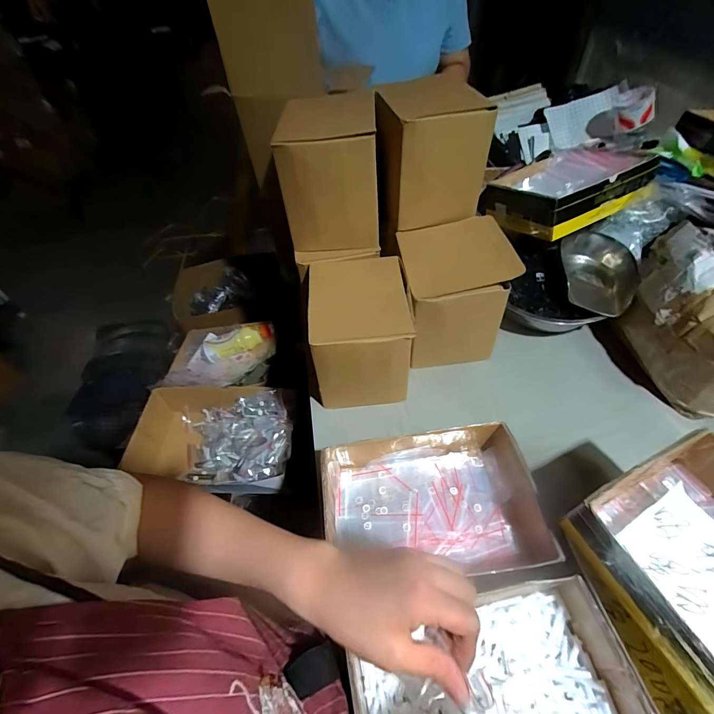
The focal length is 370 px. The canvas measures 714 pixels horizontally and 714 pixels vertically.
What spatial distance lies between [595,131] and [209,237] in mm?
2003

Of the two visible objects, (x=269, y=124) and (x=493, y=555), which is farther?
(x=269, y=124)

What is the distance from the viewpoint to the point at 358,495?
0.504 meters

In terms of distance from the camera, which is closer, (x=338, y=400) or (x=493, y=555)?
(x=493, y=555)

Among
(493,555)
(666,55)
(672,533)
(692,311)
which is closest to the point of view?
(672,533)

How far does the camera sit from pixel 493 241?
0.590 meters

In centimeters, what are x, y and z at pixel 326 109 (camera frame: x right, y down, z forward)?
(-4.7, -38.3, 57.6)

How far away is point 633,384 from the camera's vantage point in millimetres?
602

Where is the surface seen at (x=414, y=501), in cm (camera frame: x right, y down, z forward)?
(7.5, 18.9, 48.5)

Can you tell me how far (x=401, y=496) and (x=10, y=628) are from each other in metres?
0.395

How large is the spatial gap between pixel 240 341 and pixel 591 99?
1172 millimetres

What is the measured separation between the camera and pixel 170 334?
1.139 meters

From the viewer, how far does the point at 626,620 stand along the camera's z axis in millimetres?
399

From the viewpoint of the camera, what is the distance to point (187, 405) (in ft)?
3.043

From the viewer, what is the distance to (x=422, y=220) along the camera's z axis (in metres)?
0.614

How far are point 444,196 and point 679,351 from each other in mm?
401

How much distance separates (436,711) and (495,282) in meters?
0.492

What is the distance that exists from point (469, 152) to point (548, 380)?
37.9 centimetres

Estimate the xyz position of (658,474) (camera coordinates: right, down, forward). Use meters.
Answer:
(0.348, 0.135, 0.429)

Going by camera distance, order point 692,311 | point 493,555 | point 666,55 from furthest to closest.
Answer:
point 666,55 > point 692,311 > point 493,555

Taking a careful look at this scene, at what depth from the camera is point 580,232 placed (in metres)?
0.677

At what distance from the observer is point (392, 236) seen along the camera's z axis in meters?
0.636
